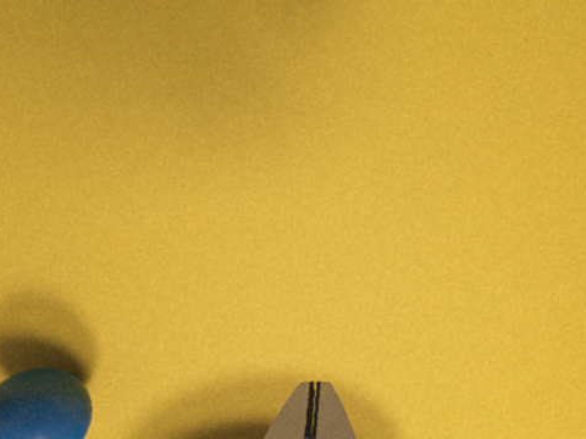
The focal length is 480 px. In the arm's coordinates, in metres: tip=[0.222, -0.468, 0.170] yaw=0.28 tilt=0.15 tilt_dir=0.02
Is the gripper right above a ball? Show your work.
Ball: at (36, 407)
Where the gripper would land: (299, 242)
Offset right in the picture ≈ -0.108 m
Offset up in the picture ≈ -0.048 m
Picture right, in the arm's axes = (cos(yaw), sin(yaw)) = (cos(0.28), sin(0.28)) = (0.961, 0.276)
Picture up, in the arm's axes = (-sin(yaw), cos(yaw)) = (-0.276, 0.961)
Move = offset right × picture right + offset up × picture up = -0.108 × (0.961, 0.276) + (-0.048) × (-0.276, 0.961) = (-0.091, -0.076) m
Target = tip + move = (0.222, -0.468) + (-0.091, -0.076) = (0.131, -0.544) m
Length of the move = √((-0.091)² + (-0.076)²) = 0.119 m
Lined up (within 0.02 m)? 0.119 ≥ 0.02, so no
